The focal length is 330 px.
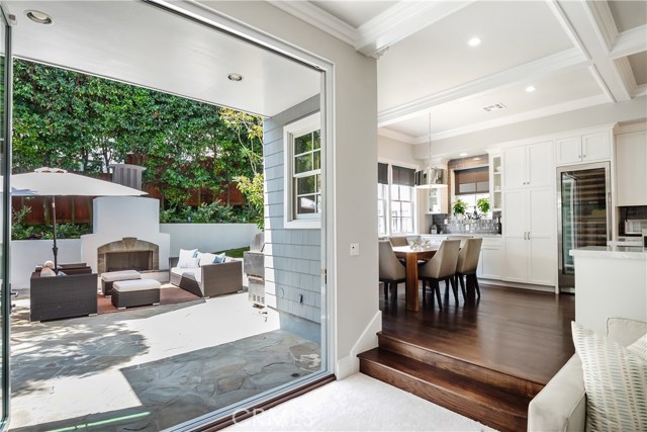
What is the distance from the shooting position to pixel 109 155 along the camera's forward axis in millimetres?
4672

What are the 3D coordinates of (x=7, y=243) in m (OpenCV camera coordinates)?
(-1.96, 0.17, 2.07)

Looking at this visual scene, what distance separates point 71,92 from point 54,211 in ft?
5.57

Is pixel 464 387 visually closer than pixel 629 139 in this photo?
Yes

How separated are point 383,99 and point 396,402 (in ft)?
12.8

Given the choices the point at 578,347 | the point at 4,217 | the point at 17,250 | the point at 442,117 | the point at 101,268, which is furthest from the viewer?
the point at 442,117

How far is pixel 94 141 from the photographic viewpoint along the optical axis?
14.8 ft

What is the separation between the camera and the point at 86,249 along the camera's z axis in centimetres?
458

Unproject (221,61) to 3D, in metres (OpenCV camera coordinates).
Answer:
(-0.99, -1.51, 3.26)

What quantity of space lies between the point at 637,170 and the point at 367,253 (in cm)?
440

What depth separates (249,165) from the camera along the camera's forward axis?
6.28 m

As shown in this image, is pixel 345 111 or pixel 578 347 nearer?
pixel 578 347

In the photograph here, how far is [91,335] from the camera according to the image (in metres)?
3.85

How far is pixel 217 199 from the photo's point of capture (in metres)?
6.18

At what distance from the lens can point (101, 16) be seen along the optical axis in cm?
249

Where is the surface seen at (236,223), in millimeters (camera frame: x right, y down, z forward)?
(-1736, 141, 6609)

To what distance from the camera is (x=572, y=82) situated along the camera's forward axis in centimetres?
441

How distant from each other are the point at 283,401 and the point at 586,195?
17.2ft

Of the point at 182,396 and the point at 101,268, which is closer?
the point at 182,396

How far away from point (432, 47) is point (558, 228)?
12.1ft

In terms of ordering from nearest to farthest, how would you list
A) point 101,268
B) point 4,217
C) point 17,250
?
point 4,217 → point 17,250 → point 101,268

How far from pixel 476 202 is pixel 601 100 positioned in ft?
8.75

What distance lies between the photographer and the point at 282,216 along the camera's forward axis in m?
4.73
